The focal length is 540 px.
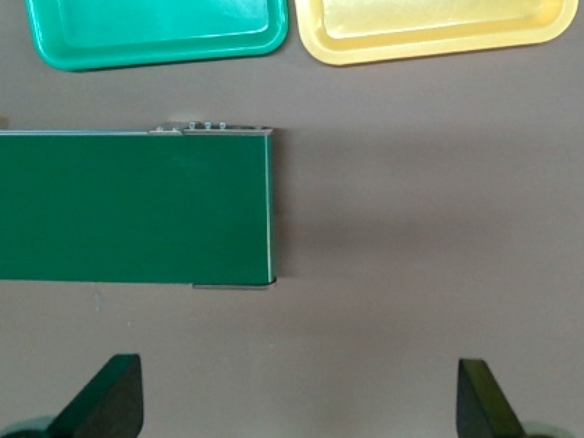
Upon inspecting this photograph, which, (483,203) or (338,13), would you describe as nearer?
(338,13)

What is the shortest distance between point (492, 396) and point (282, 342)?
1.737ft

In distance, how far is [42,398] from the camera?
702 millimetres

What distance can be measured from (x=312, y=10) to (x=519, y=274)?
360 millimetres

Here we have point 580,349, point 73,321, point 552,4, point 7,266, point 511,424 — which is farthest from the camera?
point 73,321

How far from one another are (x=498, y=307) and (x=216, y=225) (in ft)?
1.07

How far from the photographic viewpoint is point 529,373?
2.034 ft

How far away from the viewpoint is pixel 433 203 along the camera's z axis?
56.9cm

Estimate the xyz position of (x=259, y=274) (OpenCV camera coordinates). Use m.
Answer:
(-0.031, 0.054, 0.543)

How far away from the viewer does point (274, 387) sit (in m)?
0.66

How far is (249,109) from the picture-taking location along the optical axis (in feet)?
1.83

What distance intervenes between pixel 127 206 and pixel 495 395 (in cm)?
46.1

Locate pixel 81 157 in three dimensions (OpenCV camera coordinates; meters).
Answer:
(-0.198, -0.059, 0.524)

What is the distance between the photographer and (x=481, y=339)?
61.3 cm

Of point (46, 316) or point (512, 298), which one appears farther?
point (46, 316)

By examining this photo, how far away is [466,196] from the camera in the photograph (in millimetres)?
562

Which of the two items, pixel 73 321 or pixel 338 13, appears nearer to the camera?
pixel 338 13

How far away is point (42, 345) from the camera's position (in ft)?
2.22

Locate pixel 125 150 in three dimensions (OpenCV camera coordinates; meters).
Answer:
(-0.155, -0.065, 0.517)

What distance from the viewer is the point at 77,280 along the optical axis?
0.56 metres

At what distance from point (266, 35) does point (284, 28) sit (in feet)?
0.07

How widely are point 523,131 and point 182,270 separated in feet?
1.23

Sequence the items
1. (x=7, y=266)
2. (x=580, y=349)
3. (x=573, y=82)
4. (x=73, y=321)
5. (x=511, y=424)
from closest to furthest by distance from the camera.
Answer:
(x=511, y=424), (x=573, y=82), (x=7, y=266), (x=580, y=349), (x=73, y=321)
